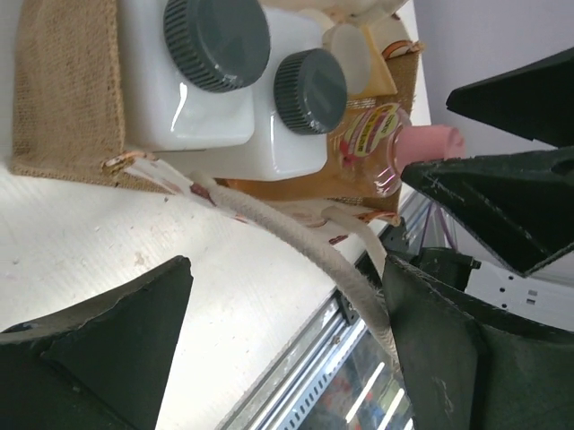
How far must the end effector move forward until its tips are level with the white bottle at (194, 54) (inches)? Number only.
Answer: 1.0
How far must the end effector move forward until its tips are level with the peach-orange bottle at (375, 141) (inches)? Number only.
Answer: 3.6
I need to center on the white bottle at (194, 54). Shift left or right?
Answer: left
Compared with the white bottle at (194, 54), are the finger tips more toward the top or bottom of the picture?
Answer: bottom
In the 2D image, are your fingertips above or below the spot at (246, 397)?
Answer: above
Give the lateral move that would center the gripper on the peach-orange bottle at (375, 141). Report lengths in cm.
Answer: right by 5.2
